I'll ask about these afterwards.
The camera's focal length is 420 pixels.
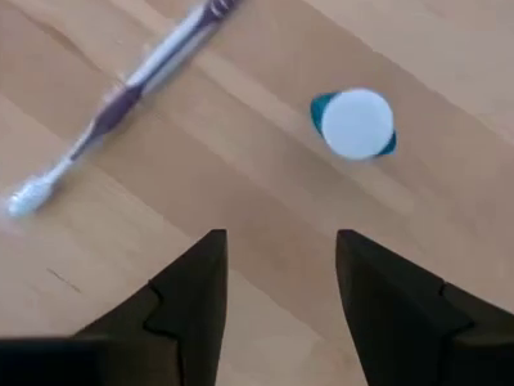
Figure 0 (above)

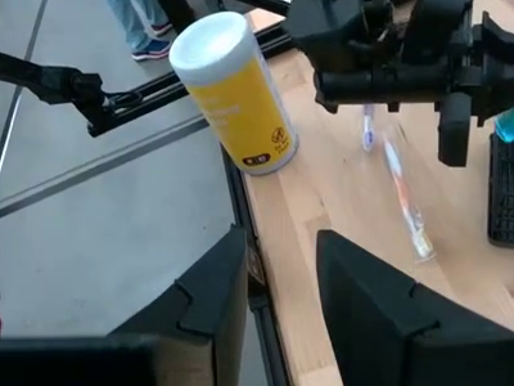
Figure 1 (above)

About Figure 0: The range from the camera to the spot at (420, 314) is 6.7 cm.
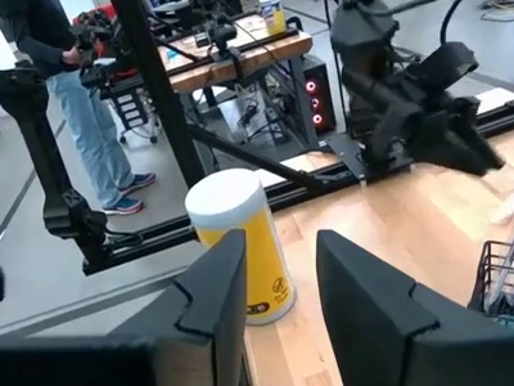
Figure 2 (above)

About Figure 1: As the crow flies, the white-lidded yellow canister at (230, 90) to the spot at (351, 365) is 44.3 cm.
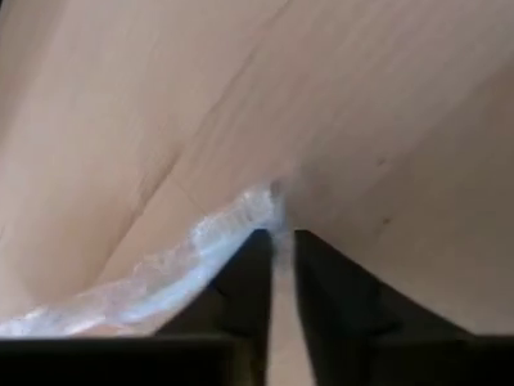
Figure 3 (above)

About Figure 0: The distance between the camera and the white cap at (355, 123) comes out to 13.3 cm.
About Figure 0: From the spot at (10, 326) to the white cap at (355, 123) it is 26.0 cm.
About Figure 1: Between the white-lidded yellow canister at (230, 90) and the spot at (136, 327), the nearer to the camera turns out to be the spot at (136, 327).
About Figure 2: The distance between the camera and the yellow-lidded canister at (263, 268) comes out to 57.6 cm.
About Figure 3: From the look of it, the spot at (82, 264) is 16.5 cm from the camera.
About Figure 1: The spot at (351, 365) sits 8.4 cm from the camera.
